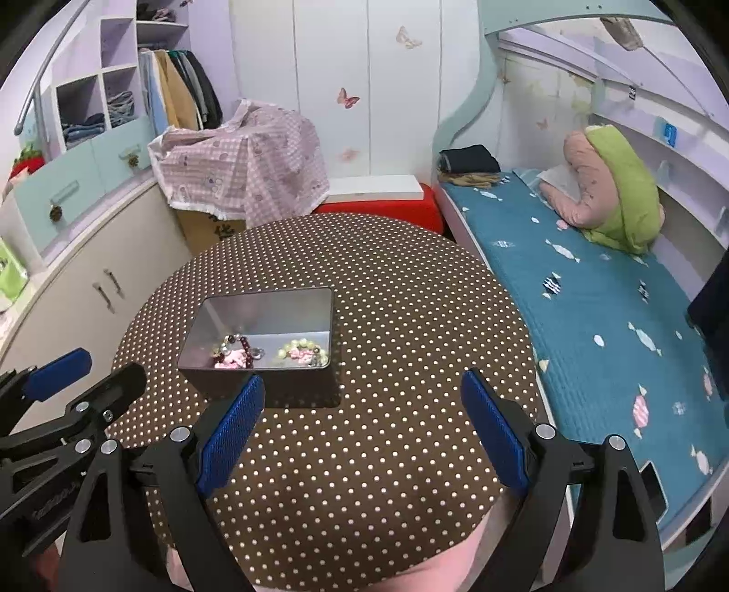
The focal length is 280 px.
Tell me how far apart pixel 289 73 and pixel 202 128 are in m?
0.56

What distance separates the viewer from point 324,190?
140.0cm

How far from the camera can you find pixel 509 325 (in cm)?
30.7

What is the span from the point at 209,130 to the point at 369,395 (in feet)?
4.51

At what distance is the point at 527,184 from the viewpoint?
1372mm

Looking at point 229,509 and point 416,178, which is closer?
point 229,509

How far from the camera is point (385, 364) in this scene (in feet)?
0.93

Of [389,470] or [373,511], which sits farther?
[389,470]

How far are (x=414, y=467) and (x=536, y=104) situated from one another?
6.409ft

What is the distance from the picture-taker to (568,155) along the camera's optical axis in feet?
3.34

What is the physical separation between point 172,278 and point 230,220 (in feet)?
2.31

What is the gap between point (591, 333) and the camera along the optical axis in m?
0.61

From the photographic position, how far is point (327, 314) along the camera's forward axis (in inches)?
11.61

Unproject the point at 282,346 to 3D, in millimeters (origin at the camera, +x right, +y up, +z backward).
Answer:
(-86, -48, -305)

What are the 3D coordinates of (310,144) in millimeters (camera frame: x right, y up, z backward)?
(-254, 819, -1275)

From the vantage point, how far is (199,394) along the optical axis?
0.26 meters

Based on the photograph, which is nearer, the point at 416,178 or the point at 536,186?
the point at 536,186
